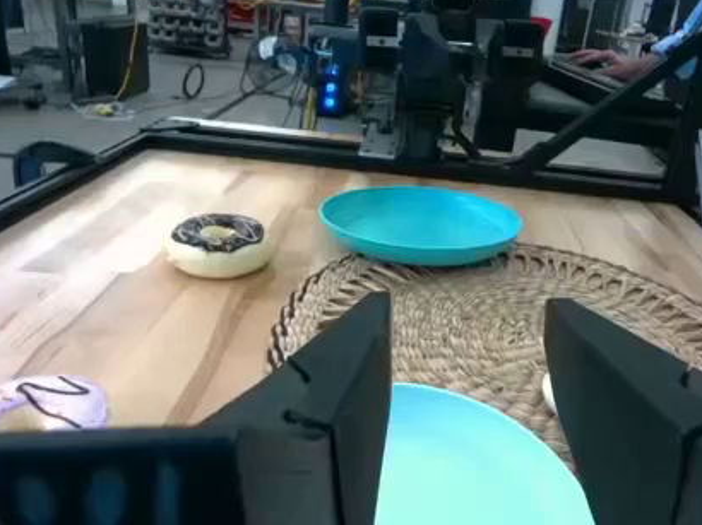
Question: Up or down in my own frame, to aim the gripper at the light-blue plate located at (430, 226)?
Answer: down

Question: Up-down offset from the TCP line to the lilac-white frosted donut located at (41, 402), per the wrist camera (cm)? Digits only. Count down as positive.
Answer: 11.0

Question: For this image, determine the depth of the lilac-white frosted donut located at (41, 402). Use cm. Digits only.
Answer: 25.3

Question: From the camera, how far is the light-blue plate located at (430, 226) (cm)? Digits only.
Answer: 49.6

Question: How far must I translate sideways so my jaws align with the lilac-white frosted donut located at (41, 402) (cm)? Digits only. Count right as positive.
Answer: -18.8

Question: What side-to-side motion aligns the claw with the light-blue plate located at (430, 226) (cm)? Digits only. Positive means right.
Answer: -0.8

